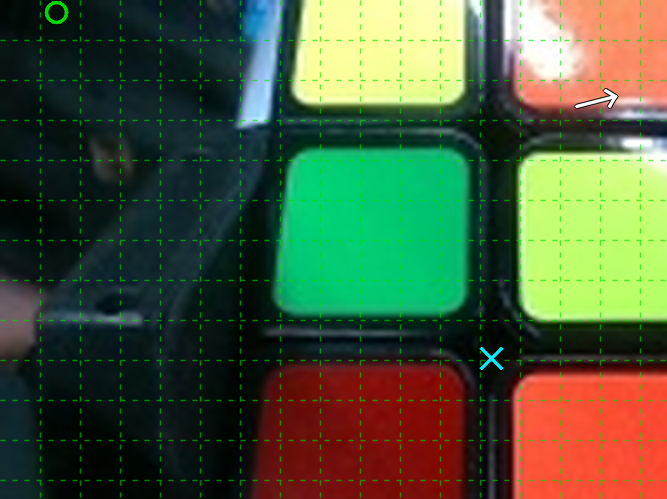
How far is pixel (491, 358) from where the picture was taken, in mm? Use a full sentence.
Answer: The range from the camera to pixel (491, 358) is 79 millimeters.
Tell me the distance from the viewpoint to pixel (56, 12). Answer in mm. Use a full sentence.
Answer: Along the camera's viewing axis, pixel (56, 12) is 156 millimeters out.
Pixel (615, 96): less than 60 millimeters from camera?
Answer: nope
